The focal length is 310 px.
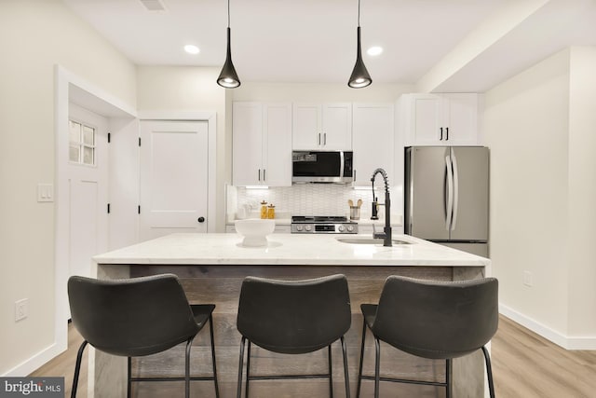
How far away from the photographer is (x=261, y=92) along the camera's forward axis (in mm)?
4016

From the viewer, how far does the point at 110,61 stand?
3025 millimetres

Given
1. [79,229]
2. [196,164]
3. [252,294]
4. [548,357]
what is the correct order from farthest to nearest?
[196,164] → [79,229] → [548,357] → [252,294]

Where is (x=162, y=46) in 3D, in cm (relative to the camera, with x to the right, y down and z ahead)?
(-135, -152, 307)

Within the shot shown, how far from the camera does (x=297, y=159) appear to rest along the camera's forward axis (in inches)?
151

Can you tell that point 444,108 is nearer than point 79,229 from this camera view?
No

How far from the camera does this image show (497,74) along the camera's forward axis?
121 inches

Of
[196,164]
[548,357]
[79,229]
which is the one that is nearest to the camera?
[548,357]

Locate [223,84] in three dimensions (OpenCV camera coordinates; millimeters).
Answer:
(-508, -787, 2119)

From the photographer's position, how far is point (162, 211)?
140 inches

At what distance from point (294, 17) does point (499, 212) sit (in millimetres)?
2842

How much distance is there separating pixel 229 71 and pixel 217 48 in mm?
1327

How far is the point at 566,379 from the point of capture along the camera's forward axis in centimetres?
206

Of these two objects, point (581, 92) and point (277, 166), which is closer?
point (581, 92)

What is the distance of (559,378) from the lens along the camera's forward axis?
6.81 ft

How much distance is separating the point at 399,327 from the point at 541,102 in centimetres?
274

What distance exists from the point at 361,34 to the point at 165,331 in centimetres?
280

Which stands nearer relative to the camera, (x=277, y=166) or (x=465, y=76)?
(x=465, y=76)

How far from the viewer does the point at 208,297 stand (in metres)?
1.66

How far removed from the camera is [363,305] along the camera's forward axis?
1.58 metres

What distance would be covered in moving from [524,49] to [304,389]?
3.07 meters

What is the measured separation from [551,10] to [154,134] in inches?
145

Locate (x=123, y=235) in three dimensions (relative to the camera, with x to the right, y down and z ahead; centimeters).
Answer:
(-199, 41, 351)
